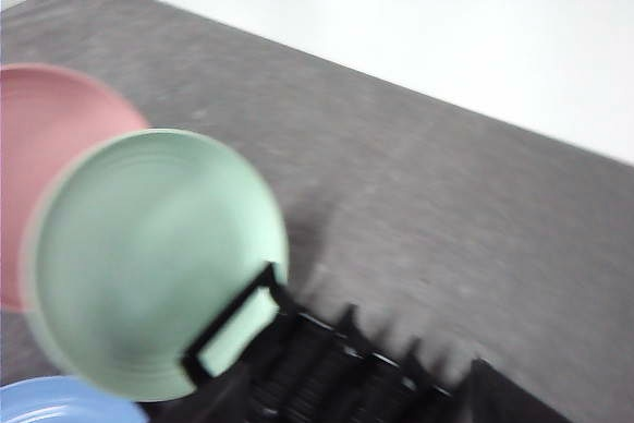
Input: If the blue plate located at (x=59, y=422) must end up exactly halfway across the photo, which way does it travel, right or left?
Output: Right
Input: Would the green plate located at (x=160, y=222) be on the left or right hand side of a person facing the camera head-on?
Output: Right
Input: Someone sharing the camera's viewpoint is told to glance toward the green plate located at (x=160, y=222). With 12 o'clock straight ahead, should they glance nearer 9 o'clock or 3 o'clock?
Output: 9 o'clock
